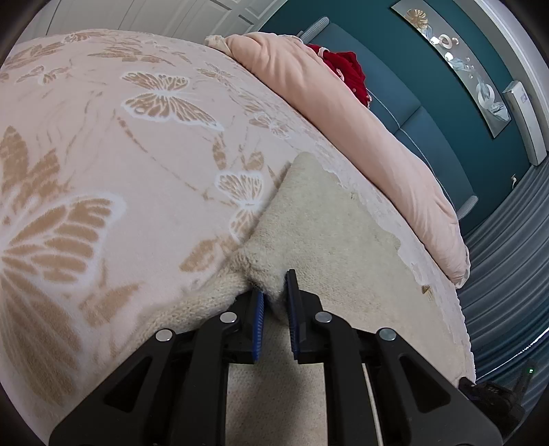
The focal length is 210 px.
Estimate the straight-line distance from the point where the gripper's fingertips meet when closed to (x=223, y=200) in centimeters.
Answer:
5.9

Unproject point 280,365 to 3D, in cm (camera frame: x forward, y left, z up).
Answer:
(9.0, -0.4, -7.3)

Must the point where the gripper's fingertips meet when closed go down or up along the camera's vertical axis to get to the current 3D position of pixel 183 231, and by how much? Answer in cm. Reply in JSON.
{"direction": "up", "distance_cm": 3.0}

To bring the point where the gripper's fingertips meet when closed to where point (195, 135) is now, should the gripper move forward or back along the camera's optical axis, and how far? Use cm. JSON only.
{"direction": "forward", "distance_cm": 2.5}

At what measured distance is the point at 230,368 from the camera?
7.6 cm

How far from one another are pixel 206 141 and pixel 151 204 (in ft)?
0.287

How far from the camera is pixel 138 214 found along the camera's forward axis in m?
0.088

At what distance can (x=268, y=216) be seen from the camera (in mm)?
149

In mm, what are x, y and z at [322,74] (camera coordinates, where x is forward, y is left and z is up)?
(540, -153, 472)

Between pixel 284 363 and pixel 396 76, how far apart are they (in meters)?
1.711

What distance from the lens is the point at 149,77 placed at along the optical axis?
6.44 inches

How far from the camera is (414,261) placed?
0.427 meters

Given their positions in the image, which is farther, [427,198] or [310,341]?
[427,198]

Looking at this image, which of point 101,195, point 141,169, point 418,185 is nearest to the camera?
point 101,195

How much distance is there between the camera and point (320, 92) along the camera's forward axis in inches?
20.30

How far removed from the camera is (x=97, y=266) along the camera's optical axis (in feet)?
0.203

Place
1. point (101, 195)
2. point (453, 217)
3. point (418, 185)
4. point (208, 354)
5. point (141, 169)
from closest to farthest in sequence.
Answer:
point (208, 354)
point (101, 195)
point (141, 169)
point (418, 185)
point (453, 217)

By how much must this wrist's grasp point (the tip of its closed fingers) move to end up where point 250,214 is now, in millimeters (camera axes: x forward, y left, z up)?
(14, 16, 41)

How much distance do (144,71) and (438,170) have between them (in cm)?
179.3

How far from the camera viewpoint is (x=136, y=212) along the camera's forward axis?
88 millimetres

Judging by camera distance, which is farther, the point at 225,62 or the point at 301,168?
the point at 225,62

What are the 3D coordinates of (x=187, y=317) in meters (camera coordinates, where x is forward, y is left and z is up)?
(0.075, 0.036, -0.039)

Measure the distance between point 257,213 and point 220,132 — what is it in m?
0.096

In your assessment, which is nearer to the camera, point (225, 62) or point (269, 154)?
point (269, 154)

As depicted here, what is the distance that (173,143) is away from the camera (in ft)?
0.436

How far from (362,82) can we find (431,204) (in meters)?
0.678

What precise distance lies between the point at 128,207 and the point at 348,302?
168mm
